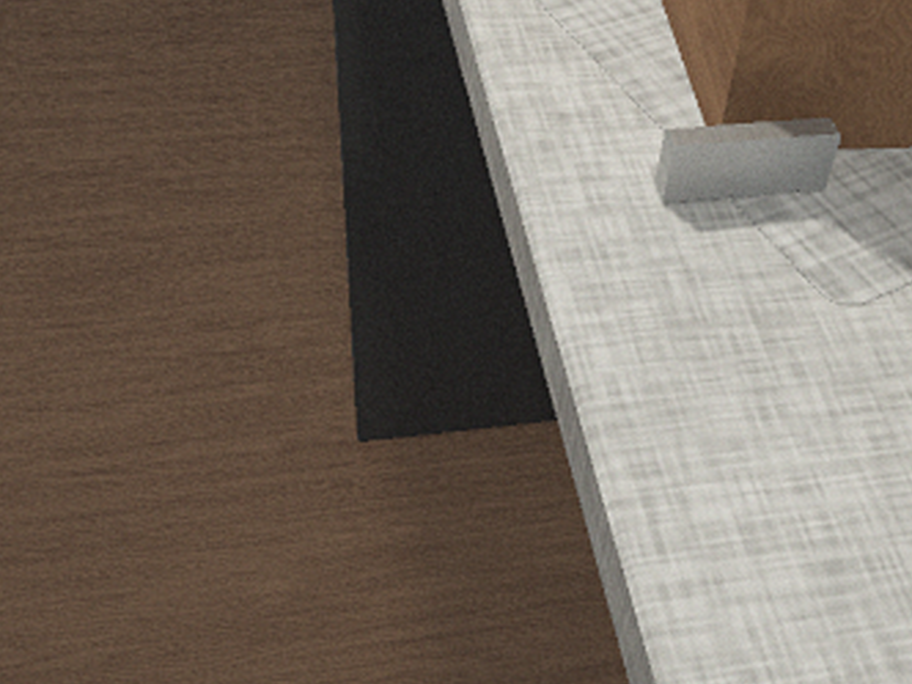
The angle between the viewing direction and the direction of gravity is 43°.
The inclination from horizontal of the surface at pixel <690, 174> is 90°.
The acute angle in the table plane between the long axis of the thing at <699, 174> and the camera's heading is 79°.
